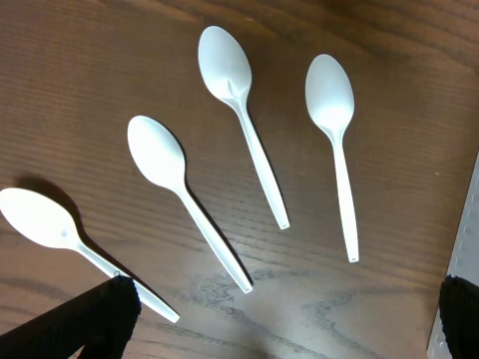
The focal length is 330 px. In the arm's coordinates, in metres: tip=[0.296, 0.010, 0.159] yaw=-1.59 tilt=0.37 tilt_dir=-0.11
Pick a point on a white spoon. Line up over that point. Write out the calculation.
White spoon: pixel (327, 85)
Going straight down, the gripper lands at: (276, 204)
Gap right in the image: about 0.039 m
Gap up in the image: about 0.094 m
Image right, in the arm's axes = (cos(yaw), sin(yaw)) = (cos(-1.59), sin(-1.59)) = (-0.019, -1.000)
Image up, in the arm's axes = (-sin(yaw), cos(yaw)) = (1.000, -0.019)
Move = gap right * image right + gap up * image up = 0.039 * (-0.019, -1.000) + 0.094 * (1.000, -0.019) = (0.093, -0.041) m
Goal = tip + move = (0.296, 0.010) + (0.093, -0.041) = (0.389, -0.031) m
Length of the move = sqrt(0.093^2 + (-0.041)^2) = 0.102 m
Already lined up (within 0.02 m)? 0.102 >= 0.02, so no
